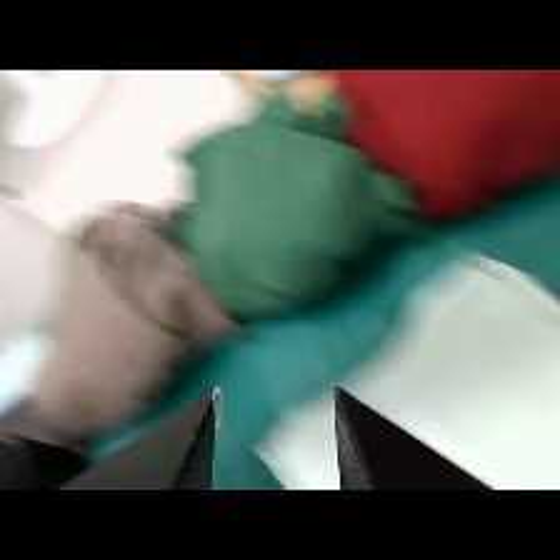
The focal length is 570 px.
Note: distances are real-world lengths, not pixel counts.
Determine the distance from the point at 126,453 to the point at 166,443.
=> 9 mm
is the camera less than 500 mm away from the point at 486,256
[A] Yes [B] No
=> A
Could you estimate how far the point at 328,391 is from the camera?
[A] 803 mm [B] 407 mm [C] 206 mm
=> B
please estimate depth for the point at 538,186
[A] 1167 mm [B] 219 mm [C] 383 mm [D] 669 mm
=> C
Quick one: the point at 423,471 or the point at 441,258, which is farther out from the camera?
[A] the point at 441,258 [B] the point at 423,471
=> A
